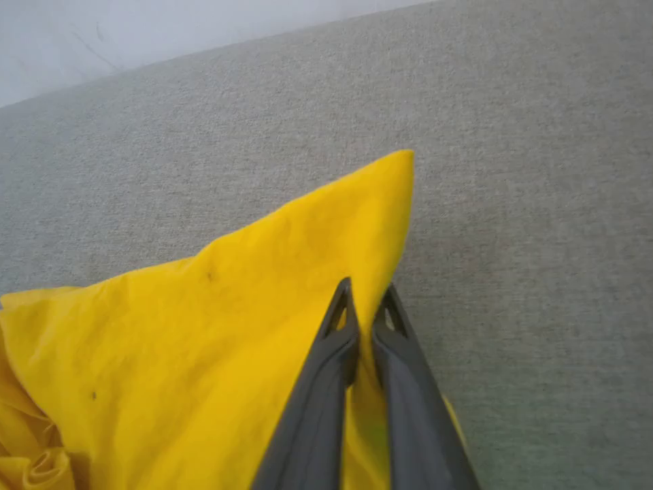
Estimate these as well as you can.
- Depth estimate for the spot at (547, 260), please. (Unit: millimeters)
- 134 mm.
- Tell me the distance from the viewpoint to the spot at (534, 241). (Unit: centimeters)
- 14.0 cm.
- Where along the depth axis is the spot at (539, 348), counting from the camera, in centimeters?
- 12.3 cm.
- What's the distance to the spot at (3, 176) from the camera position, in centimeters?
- 32.3 cm.
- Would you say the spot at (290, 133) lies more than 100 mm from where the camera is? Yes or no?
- Yes.
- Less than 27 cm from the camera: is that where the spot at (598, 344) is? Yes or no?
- Yes.
